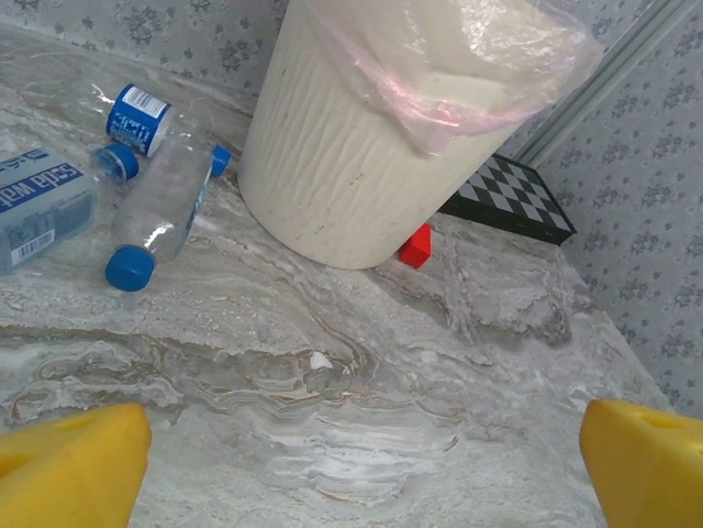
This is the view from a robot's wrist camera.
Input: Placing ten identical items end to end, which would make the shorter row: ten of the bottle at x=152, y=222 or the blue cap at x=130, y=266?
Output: the blue cap
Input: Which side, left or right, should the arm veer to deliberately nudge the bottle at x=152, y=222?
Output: left
